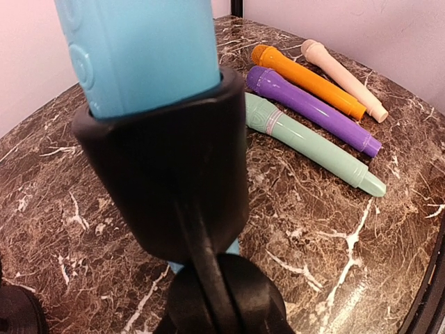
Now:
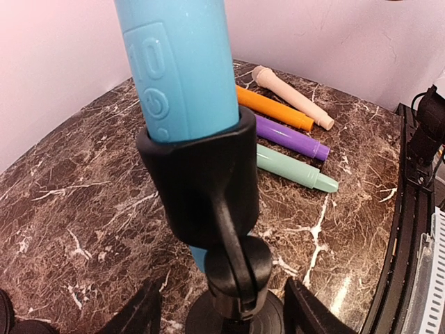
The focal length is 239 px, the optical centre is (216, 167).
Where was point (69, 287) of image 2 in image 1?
[60, 258]
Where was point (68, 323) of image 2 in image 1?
[52, 296]
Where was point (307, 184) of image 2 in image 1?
[351, 182]
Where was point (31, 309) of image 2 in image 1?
[18, 274]
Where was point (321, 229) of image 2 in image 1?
[358, 239]
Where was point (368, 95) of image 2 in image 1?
[423, 94]
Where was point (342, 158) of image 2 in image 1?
[392, 158]
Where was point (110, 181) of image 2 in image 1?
hidden
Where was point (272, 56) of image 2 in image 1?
[324, 33]
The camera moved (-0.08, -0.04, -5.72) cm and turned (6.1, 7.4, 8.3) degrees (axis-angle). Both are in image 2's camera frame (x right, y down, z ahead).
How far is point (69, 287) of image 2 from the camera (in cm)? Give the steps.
Same point in image 1: (60, 258)
Lens distortion: too large to triangulate
Depth: about 24.9 cm
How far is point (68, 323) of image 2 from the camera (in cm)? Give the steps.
Same point in image 1: (52, 296)
Lens distortion: too large to triangulate
Depth: about 21.6 cm
